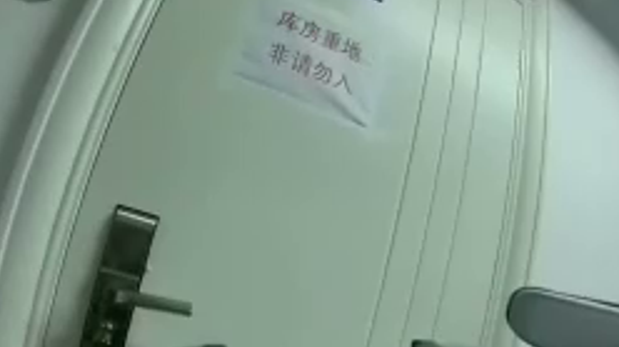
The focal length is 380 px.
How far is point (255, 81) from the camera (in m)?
0.679
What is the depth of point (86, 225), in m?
0.539
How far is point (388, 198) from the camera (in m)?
0.753
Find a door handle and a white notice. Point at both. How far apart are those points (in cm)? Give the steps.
Door handle: pixel (131, 230), depth: about 55.7 cm
White notice: pixel (308, 51), depth: about 72.7 cm
Difference in the image plane: about 43.2 cm
Depth difference = 72.7 - 55.7 = 17.0 cm
Total distance = sqrt(difference in the image plane^2 + depth difference^2) = sqrt(43.2^2 + 17.0^2) = 46.4 cm
